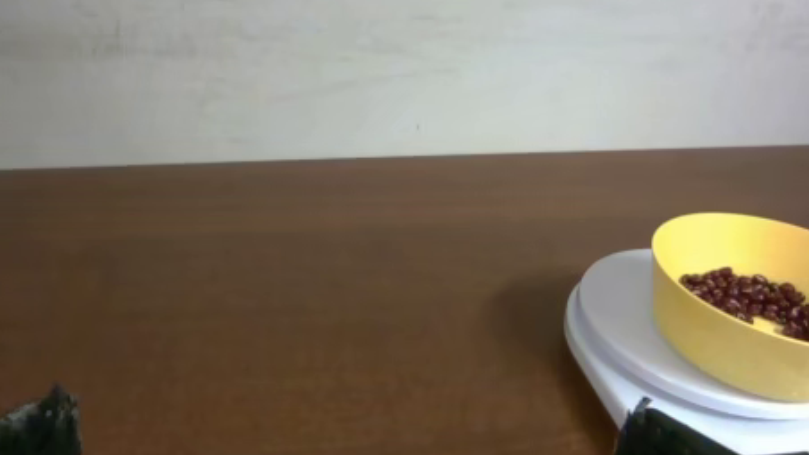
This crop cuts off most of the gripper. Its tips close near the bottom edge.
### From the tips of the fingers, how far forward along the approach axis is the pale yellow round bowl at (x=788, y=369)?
about 134 millimeters

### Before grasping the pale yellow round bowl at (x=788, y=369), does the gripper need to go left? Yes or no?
no

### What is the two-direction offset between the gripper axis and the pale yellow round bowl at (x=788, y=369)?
right by 194 millimeters; down by 98 millimeters

